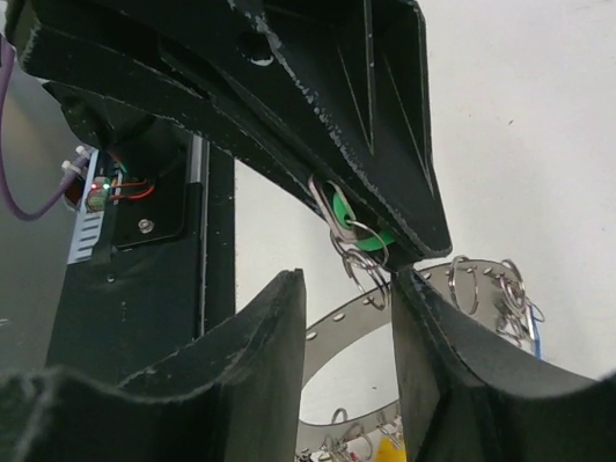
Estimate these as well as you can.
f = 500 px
<question>From the camera's point of view, is the surface at <169, 441> or the surface at <390, 204> farther away?</question>
<answer>surface at <390, 204></answer>
<question>what is distance of the surface at <81, 71> to the camera
(Unit: millimetres) Roughly is fine. Just the number.</question>
<answer>125</answer>
<question>Let me know the depth of the surface at <316, 152>. (Unit: millimetres) Roughly is fine. Just the number.</question>
<answer>131</answer>
<question>Straight-line distance, the surface at <409, 283> to the surface at <316, 152>? (Unit: millimetres) Roughly is fine. Just the number.</question>
<answer>42</answer>
<question>How far off is the surface at <390, 204> from the surface at <72, 368>? (Unit: millimetres) Roughly is fine. Just the number.</question>
<answer>384</answer>
<question>Let me check the distance from the surface at <169, 441> to the surface at <396, 178>. (Unit: millimetres) Roughly is fine. Just the number.</question>
<answer>106</answer>
